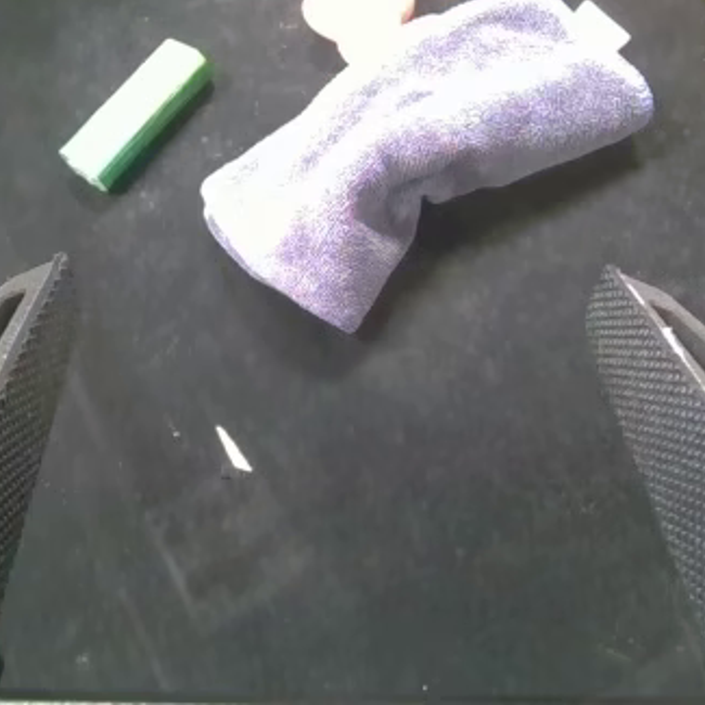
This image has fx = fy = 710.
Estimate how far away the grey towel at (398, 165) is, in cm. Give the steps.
Real size ≈ 15.7 cm
Edge pixels: (250, 270), (579, 37)
Size in pixels = √((579 - 250)² + (270 - 37)²) = 403 px
Depth = focal length × real size / size in pixels = 710 × 15.7 / 403 = 27.7 cm
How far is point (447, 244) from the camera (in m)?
0.284
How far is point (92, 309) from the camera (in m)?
0.317
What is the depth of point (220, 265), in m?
0.309
